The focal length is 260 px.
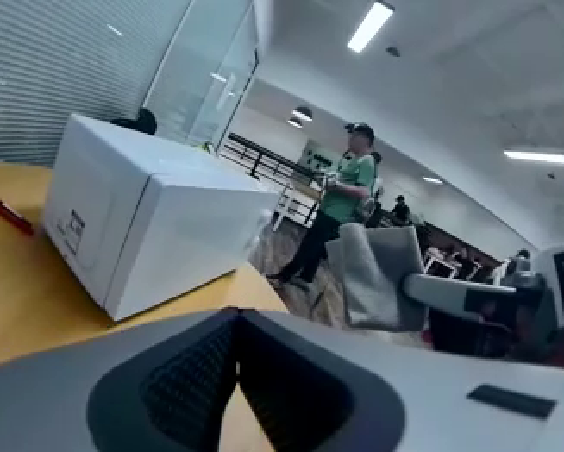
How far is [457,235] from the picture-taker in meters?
5.037

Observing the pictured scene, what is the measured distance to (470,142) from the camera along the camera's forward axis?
402.3 cm

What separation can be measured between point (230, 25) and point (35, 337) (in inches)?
97.69

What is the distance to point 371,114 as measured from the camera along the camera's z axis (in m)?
3.992

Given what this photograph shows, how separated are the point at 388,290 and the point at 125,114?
1455 millimetres

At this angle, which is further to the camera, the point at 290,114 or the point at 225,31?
the point at 290,114

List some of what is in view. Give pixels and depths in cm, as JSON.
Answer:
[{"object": "white box-shaped microwave", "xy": [147, 219], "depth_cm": 29.6}]

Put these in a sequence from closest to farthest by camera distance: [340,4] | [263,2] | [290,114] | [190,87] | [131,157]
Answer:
[131,157] < [190,87] < [263,2] < [340,4] < [290,114]

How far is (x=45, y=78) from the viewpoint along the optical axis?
55.8cm

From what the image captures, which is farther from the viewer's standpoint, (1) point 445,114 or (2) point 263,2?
(1) point 445,114

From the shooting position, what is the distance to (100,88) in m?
0.863

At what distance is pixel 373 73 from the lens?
12.436 feet

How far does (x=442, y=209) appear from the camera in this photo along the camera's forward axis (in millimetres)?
4953

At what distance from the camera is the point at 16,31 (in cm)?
36.2

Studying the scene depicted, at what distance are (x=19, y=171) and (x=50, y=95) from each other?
342 mm

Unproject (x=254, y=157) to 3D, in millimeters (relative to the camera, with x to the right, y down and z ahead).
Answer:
(-470, -1199, 4469)

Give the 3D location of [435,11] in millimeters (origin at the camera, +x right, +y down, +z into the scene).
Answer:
(1899, -2347, 2269)

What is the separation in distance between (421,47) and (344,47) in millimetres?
1236
